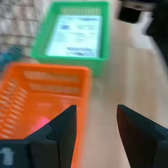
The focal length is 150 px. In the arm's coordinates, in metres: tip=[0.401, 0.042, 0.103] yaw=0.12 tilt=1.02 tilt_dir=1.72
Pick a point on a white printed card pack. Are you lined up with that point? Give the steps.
White printed card pack: at (73, 34)
Going straight down, the gripper lands at: (97, 152)
Gap right in the picture: about -0.032 m
Gap up in the picture: about 0.183 m
Picture right, in the arm's axes = (cos(yaw), sin(yaw)) = (cos(0.12), sin(0.12)) = (0.993, 0.120)
Picture up, in the arm's axes = (-sin(yaw), cos(yaw)) = (-0.120, 0.993)
Move = gap right * picture right + gap up * picture up = -0.032 * (0.993, 0.120) + 0.183 * (-0.120, 0.993) = (-0.054, 0.178) m
Target = tip + move = (0.401, 0.042) + (-0.054, 0.178) = (0.347, 0.220) m
Length of the move = sqrt((-0.054)^2 + 0.178^2) = 0.186 m
Lined up (within 0.02 m)? 0.186 >= 0.02, so no
